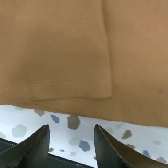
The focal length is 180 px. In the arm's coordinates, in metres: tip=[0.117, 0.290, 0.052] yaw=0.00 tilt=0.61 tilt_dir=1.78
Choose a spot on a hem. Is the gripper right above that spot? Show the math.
Hem: pixel (52, 88)
Going straight down, the gripper lands at: (77, 115)
Error right in the picture ≈ -0.025 m
Error up in the picture ≈ 0.029 m
Picture right, in the arm's axes = (cos(yaw), sin(yaw)) = (cos(0.00), sin(0.00)) = (1.000, 0.000)
Picture up, in the arm's axes = (-sin(yaw), cos(yaw)) = (0.000, 1.000)
Move = error right · picture right + error up · picture up = -0.025 · (1.000, 0.000) + 0.029 · (0.000, 1.000) = (-0.025, 0.029) m
Target = tip + move = (0.117, 0.290) + (-0.025, 0.029) = (0.092, 0.319) m
Length of the move = √((-0.025)² + 0.029²) = 0.038 m
Lined up (within 0.02 m)? 0.038 ≥ 0.02, so no
